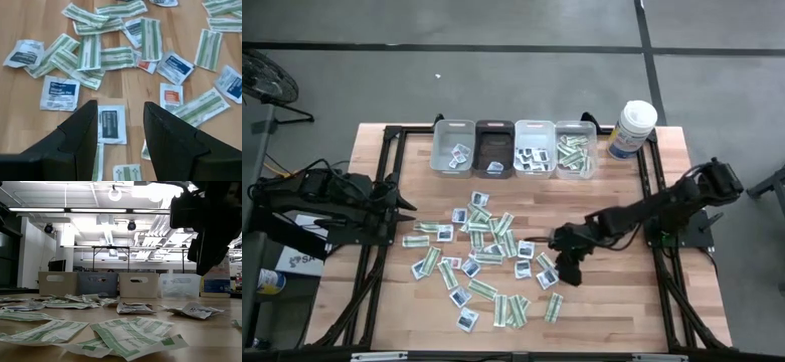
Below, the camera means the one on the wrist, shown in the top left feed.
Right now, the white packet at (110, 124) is 17.5 cm from the gripper tips.
